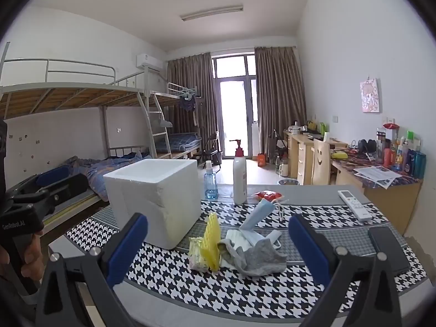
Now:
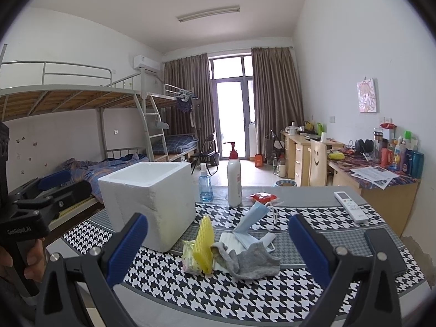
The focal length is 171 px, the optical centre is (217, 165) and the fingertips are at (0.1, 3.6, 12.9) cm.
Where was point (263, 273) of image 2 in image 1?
[270, 270]
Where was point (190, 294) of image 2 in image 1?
[197, 291]
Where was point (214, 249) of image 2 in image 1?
[221, 246]
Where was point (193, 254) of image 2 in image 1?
[201, 250]
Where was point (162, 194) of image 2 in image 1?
[169, 190]
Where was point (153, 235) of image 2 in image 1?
[159, 232]
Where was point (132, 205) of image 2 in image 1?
[139, 201]
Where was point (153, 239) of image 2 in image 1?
[159, 236]
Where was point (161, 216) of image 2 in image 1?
[168, 212]
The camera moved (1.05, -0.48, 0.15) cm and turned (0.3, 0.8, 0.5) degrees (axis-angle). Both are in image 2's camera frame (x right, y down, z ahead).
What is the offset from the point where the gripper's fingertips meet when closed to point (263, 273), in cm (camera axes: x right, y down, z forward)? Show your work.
In image 1: (270, 270)
Lens distortion: too large to triangulate
Depth by eye: about 24.4 cm
Right of the camera: about 7.8 cm
Down from the camera: about 18.6 cm
Offset = (right, down, depth) - fingertips = (7.8, 18.6, 24.4) - (0.1, 3.6, 12.9) = (7.7, 15.0, 11.5) cm
Between the fingers? no
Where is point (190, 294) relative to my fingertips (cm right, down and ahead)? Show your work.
In image 1: (197, 291)
Lens distortion: too large to triangulate
Depth by eye: about 22.2 cm
Right of the camera: about -4.6 cm
Down from the camera: about 21.6 cm
Offset = (right, down, depth) - fingertips = (-4.6, 21.6, 22.2) - (0.1, 3.6, 12.9) = (-4.7, 18.0, 9.3) cm
Between the fingers? no
